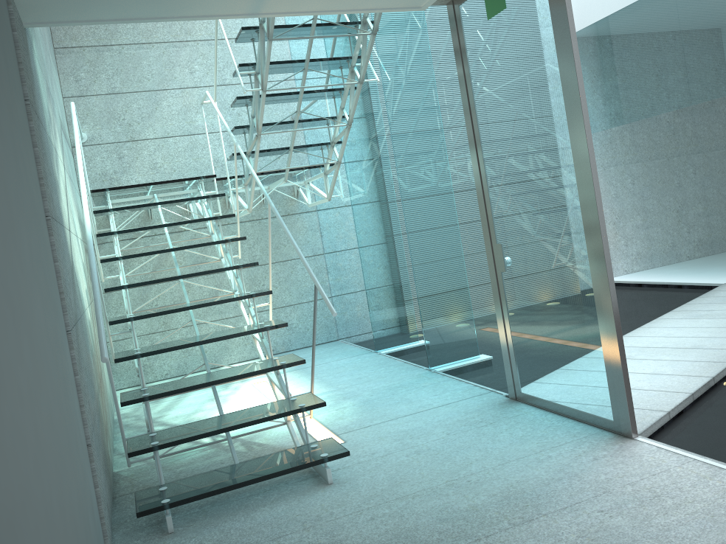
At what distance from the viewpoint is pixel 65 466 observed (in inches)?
64.3

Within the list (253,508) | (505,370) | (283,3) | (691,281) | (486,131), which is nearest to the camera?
(253,508)

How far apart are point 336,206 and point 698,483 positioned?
148 inches

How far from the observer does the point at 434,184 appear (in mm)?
3772

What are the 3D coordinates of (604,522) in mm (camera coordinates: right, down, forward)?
(729, 754, 2006)

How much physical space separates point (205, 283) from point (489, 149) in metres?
3.23

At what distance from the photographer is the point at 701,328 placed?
13.8ft

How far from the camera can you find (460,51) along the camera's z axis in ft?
10.6

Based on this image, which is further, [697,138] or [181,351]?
[697,138]

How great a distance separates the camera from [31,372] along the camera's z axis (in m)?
1.36

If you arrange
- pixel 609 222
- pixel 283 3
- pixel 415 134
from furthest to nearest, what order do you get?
pixel 609 222 > pixel 415 134 > pixel 283 3

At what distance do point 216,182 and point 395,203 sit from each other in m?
1.46

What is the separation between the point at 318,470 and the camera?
2777 mm

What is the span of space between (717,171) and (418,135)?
5505 mm

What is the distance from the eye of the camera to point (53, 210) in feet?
7.95

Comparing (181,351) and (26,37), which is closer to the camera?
(26,37)

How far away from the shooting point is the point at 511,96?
2.93m

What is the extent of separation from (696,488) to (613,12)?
17.7 ft

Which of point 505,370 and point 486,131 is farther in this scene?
point 505,370

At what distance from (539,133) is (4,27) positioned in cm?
204

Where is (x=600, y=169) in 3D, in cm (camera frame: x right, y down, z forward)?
(260, -113, 713)

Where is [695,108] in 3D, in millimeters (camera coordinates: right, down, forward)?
(3889, -1913, 7611)

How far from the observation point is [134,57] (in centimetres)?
541
